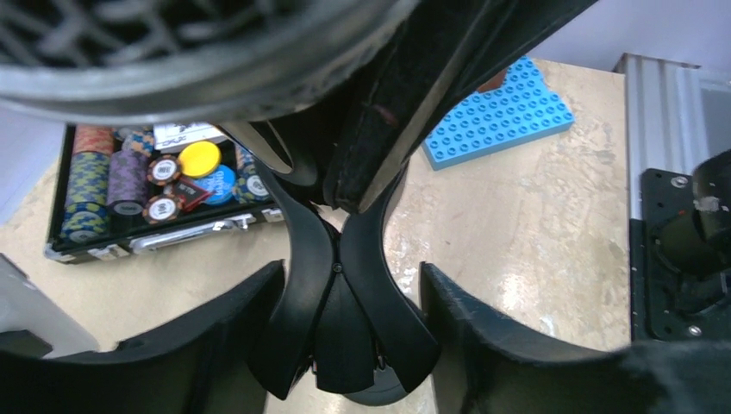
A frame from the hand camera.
If I widen the canvas only on the side opposite where the blue studded baseplate lies relative to the gripper, do I extend the left or right edge?
Left.
Relative to the blue studded baseplate, is steering to the right a move toward or away from it?
Toward.
If you were moving the poker chip case @ (130, 236) instead, would you move it left or right, as the camera sees it, to put it dead centre?
Right.
Of two statements, 'the poker chip case @ (130, 236) is left of the centre' and 'the poker chip case @ (130, 236) is right of the centre', which is true, the second or the first?
The first.
If the screen darkens row by row starting at the bottom, which of the blue studded baseplate or the black forked clip goes dark first?
The black forked clip.
